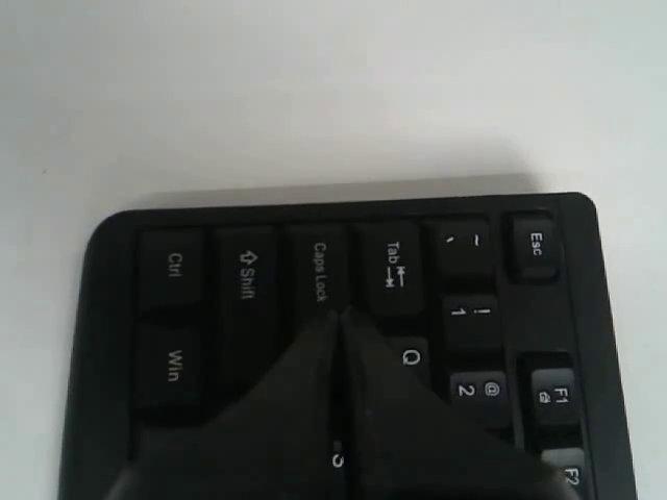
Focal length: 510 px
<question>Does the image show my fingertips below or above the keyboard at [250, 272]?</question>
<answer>below</answer>
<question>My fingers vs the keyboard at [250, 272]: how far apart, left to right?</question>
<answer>2.2 centimetres to the left</answer>
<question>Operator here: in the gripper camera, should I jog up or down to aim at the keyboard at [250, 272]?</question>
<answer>up</answer>
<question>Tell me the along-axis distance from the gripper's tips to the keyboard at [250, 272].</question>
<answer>1.9 centimetres</answer>
